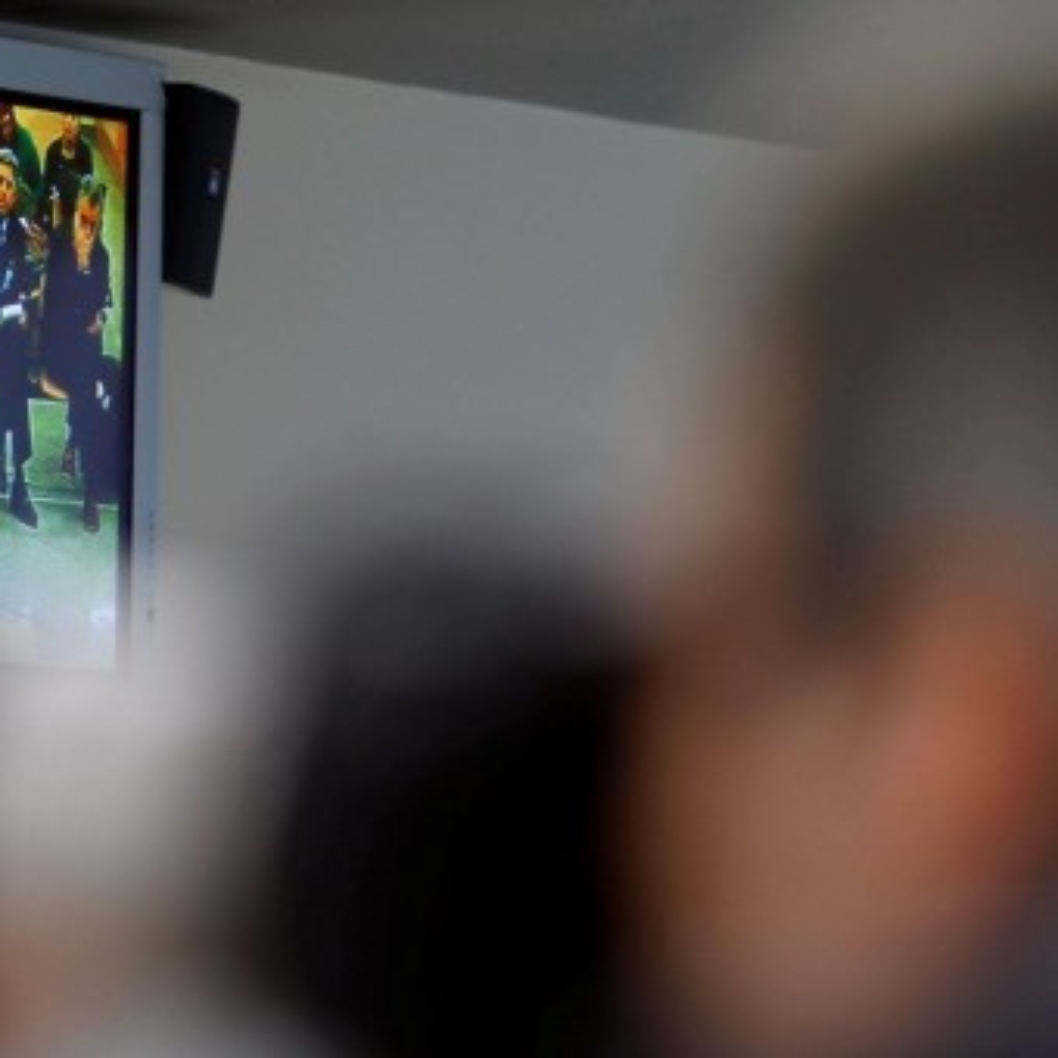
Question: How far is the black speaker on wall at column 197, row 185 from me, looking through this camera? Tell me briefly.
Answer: Estimated at 15.7 feet.

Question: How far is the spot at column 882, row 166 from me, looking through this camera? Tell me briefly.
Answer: Estimated at 9.8 feet.

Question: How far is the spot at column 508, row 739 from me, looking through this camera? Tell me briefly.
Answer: Estimated at 10.4 feet.

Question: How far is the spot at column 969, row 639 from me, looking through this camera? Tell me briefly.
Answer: Estimated at 9.7 feet.

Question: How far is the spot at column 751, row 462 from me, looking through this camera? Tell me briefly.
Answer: Estimated at 9.7 feet.

